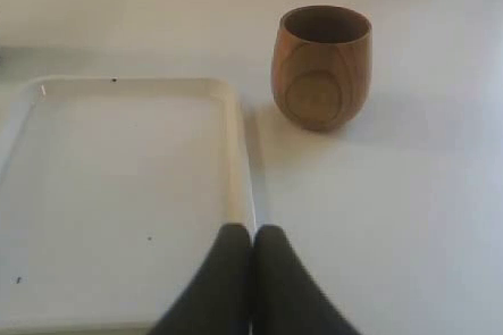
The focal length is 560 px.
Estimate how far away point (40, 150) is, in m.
0.42
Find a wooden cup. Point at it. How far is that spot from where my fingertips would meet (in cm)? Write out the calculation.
Where the fingertips would meet: at (252, 289), depth ≈ 12.0 cm
Wooden cup: at (325, 67), depth ≈ 41.2 cm
Forward = object depth - fingertip depth = 41.2 - 12.0 = 29.2 cm
Right of the fingertips ≈ 5.8 cm
Down from the fingertips ≈ -8.1 cm
Total distance = sqrt(forward^2 + right^2 + down^2) = sqrt(29.2^2 + 5.8^2 + (-8.1)^2) = 30.9 cm
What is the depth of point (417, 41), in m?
0.59
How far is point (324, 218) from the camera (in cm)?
37.1
